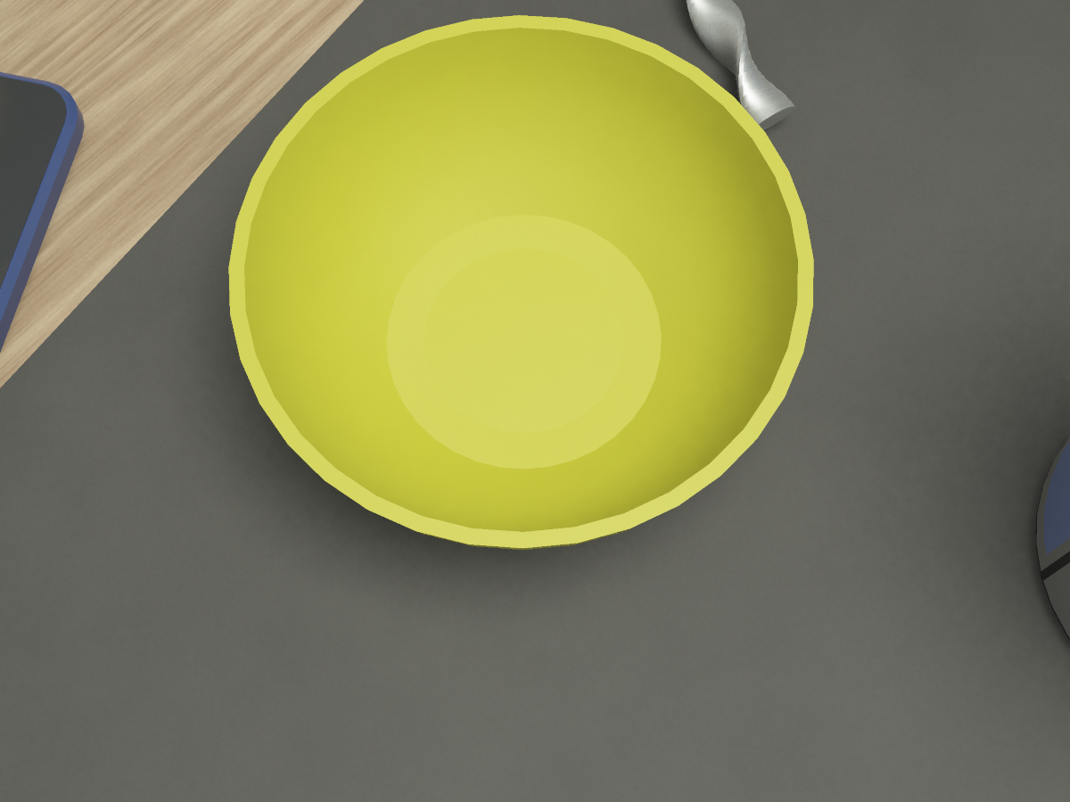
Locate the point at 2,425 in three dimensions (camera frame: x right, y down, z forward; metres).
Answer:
(-0.115, 0.005, 0.311)

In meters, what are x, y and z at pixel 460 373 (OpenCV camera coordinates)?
(-0.016, -0.006, 0.310)

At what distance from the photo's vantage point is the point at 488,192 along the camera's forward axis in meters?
0.320

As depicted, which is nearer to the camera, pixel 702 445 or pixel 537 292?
pixel 702 445

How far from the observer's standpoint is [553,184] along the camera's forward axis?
319 millimetres

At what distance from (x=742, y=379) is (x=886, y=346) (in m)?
0.046

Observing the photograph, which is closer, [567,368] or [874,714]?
[874,714]

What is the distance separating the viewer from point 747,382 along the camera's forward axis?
28.5 centimetres

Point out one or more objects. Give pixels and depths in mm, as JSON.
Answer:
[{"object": "bowl", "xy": [521, 282], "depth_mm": 317}]

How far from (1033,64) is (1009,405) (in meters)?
0.087

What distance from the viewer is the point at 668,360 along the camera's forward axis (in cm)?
30.8

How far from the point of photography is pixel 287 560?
0.985ft

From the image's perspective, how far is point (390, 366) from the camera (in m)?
0.310

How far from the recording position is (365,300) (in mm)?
311

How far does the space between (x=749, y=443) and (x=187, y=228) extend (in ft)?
0.466

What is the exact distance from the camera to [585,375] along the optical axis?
309mm

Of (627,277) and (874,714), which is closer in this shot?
(874,714)

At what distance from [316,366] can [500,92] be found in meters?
0.071
